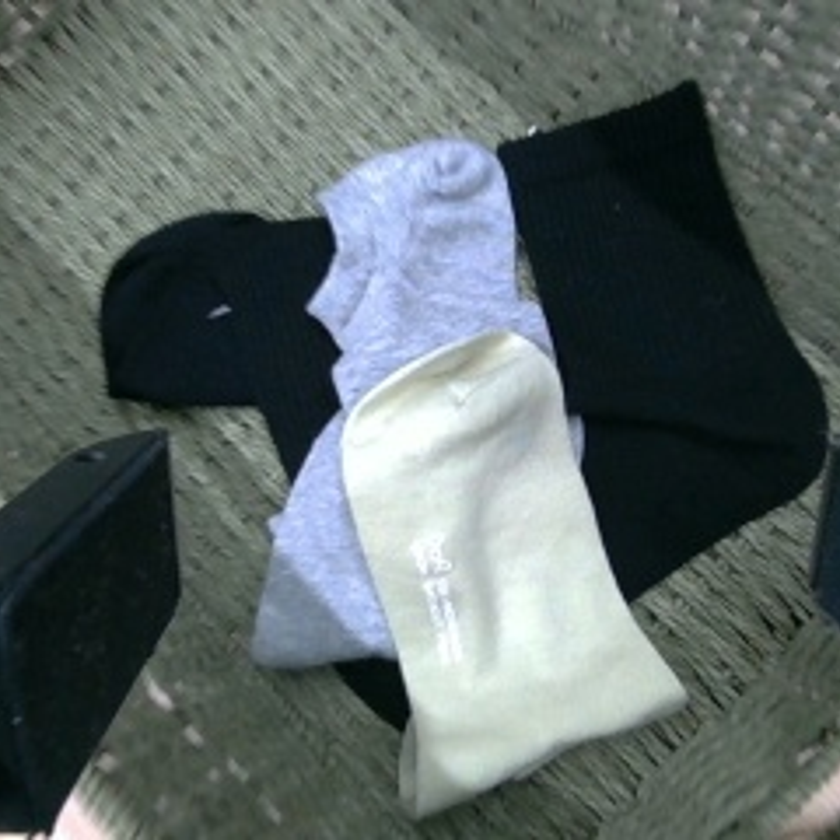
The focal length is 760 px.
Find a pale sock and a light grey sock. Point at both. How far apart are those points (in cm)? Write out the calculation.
Pale sock: pixel (530, 663), depth ≈ 23.4 cm
Light grey sock: pixel (418, 292), depth ≈ 25.7 cm
Gap in the image plane ≈ 12.3 cm
Depth gap = 25.7 - 23.4 = 2.3 cm
Total distance = √(gap in the image plane² + depth gap²) = √(12.3² + 2.3²) = 12.5 cm
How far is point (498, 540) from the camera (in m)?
0.239
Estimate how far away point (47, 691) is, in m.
0.067
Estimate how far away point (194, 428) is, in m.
0.281
